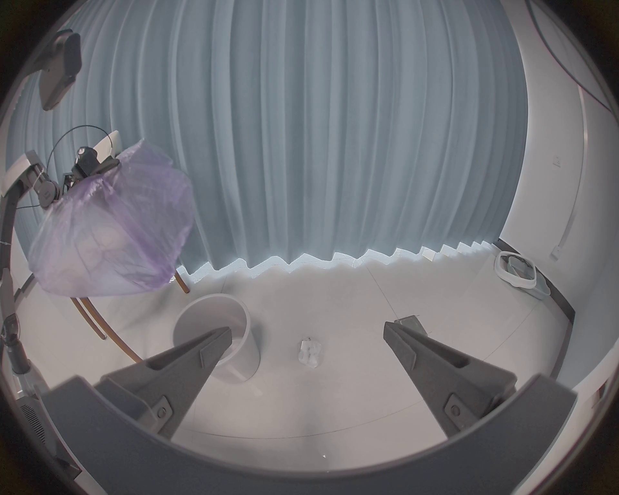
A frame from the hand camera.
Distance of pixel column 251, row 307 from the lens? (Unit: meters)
About 0.705 m.

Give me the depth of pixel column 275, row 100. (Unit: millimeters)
Roughly 509 mm.

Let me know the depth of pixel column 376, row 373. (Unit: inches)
I'd say 18.1 in.

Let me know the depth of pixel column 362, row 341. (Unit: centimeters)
The depth is 56.4 cm.

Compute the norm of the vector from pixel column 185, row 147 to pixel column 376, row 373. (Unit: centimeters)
About 109.0 cm, straight-line.

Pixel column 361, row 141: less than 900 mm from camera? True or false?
True.

